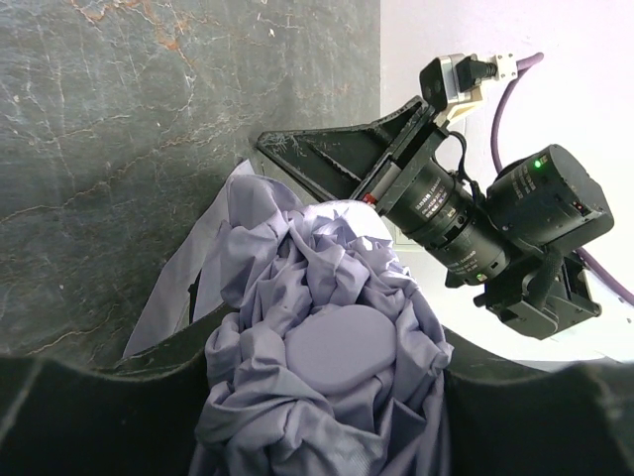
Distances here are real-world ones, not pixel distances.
Kindly provide the distance between pixel x=550, y=325 and pixel x=507, y=212. Use a full sentence.
Answer: In the real scene, pixel x=550, y=325 and pixel x=507, y=212 are separated by 107 mm, point to point.
What depth does the camera see pixel x=226, y=279 at? Use a full sentence.
Answer: The distance between the lens and pixel x=226, y=279 is 111 mm.
What distance is there between pixel x=492, y=232 and pixel x=573, y=35? Use a full sentence.
Answer: The real-world distance between pixel x=492, y=232 and pixel x=573, y=35 is approximately 640 mm.
Which sits in front relative to the camera, pixel x=595, y=248 or pixel x=550, y=325? Use a full sentence.
Answer: Weighing pixel x=595, y=248 against pixel x=550, y=325 for camera distance, the nearer is pixel x=550, y=325.
